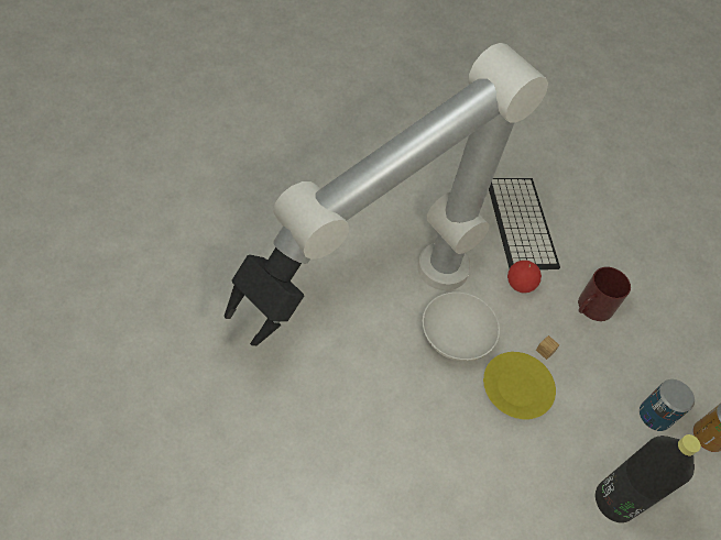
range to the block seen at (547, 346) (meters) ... 1.5
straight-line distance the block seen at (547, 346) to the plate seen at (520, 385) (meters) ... 0.1
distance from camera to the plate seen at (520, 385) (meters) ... 1.4
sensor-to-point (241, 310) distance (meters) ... 1.5
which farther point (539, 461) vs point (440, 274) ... point (440, 274)
